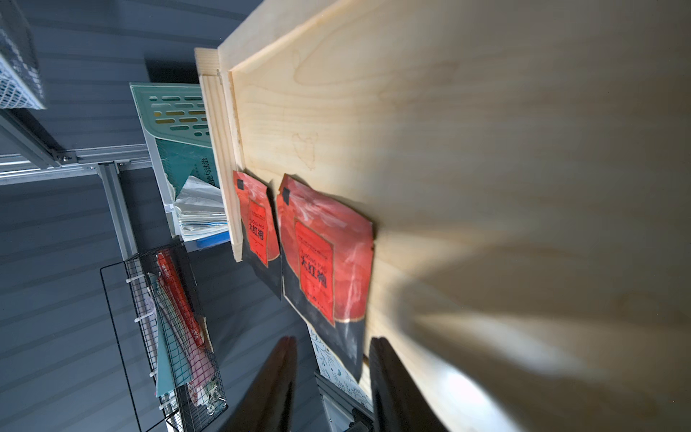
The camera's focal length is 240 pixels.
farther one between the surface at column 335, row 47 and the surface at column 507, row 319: the surface at column 335, row 47
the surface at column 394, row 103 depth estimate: 0.07 m
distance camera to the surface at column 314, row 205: 0.12 m
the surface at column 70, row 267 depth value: 0.53 m
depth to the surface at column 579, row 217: 0.05 m
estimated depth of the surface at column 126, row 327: 0.56 m
